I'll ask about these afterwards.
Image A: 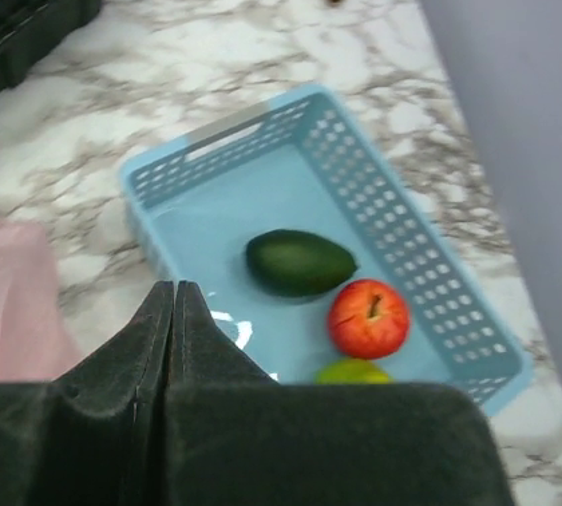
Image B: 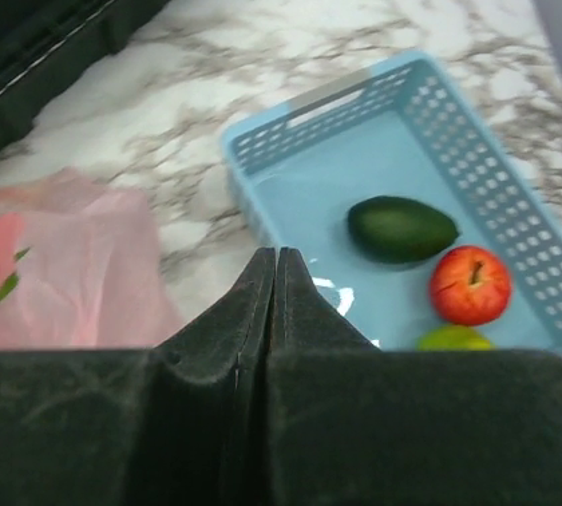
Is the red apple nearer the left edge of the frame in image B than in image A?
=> no
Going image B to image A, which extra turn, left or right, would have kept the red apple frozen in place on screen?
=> left
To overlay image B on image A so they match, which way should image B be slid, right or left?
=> left
